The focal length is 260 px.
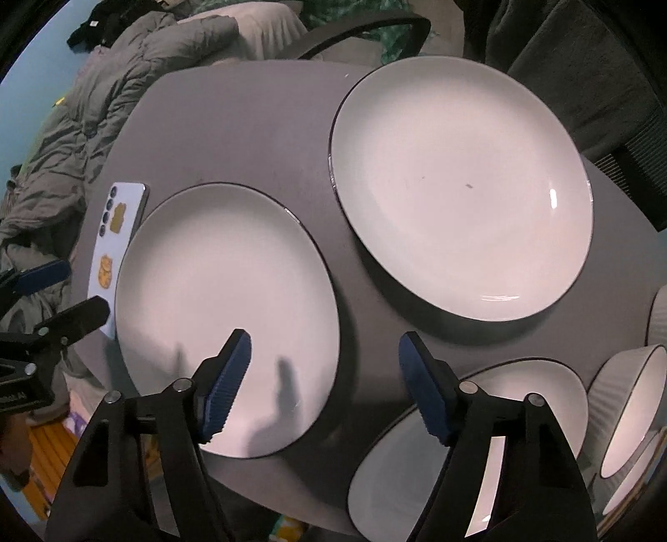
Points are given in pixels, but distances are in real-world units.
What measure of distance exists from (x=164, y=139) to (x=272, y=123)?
0.373 feet

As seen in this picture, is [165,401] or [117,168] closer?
[165,401]

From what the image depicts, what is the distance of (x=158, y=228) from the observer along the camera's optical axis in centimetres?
14.4

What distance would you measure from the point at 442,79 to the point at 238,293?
7.22 inches

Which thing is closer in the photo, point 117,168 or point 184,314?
point 184,314

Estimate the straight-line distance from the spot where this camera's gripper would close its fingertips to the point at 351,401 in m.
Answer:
0.044

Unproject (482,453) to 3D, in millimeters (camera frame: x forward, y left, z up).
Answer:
(44, -41, -47)

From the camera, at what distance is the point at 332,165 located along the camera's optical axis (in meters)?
0.116

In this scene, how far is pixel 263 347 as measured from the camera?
0.467 ft

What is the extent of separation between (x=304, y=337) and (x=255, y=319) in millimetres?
33

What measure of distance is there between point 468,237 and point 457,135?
2.51 inches

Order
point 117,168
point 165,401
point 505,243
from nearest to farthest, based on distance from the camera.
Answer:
point 165,401
point 505,243
point 117,168

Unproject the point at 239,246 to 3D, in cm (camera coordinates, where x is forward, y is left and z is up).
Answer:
(14.3, 4.7, 1.4)

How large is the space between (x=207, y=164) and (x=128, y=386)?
0.209 metres

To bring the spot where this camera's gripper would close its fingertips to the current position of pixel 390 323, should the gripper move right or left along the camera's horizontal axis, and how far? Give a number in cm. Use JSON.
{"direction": "right", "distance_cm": 3.7}

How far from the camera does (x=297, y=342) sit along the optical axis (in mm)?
134

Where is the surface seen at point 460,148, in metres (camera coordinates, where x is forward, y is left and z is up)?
(0.124, -0.082, 0.073)

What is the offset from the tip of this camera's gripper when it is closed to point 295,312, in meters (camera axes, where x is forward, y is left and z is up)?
(0.006, 0.015, 0.015)

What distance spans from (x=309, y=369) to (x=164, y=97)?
11.71 inches

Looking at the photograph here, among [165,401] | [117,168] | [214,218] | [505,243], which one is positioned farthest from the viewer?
[117,168]

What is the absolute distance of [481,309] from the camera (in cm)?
10.2

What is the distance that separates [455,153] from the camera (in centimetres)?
12.5

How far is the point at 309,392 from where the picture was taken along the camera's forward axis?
0.402 ft

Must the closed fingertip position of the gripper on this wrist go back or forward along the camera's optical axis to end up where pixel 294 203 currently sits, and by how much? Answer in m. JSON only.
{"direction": "forward", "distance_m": 0.024}

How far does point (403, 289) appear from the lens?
5.38 inches

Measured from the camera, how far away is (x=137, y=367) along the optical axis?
13.8 centimetres

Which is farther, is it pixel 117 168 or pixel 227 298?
pixel 117 168
